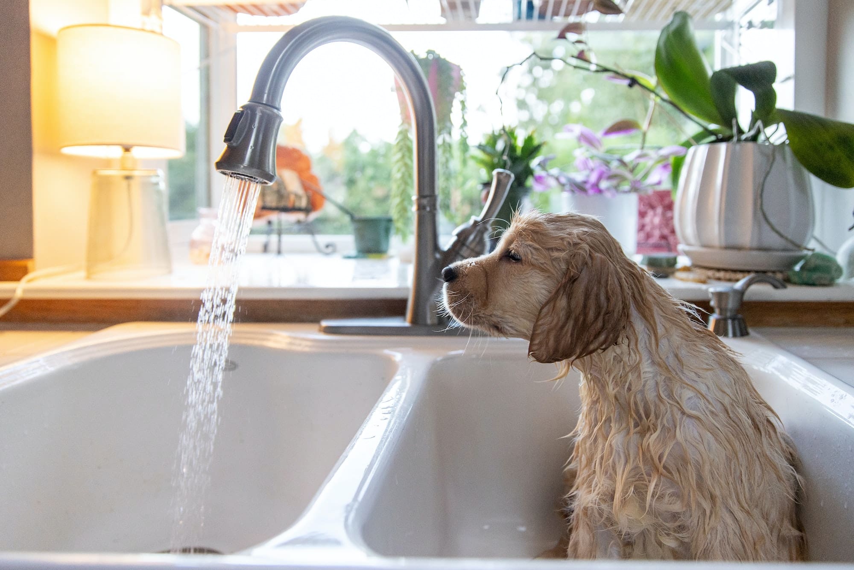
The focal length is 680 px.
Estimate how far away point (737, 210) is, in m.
1.059
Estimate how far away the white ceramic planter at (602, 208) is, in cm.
145.5
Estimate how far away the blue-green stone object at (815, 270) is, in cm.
104.3
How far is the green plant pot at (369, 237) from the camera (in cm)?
160.6
